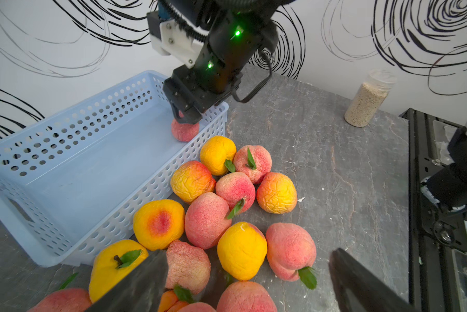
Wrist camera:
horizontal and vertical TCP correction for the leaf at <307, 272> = Right by 70 mm, down by 116 mm
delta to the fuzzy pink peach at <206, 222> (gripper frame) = Left by 55 mm, down by 93 mm, forward by 112 mm
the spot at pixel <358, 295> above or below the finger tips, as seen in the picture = Below
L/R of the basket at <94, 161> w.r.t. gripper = Left
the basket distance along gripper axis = 257 mm
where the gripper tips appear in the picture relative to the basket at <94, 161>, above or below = Below
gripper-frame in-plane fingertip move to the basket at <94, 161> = Left by 318 mm, down by 83 mm
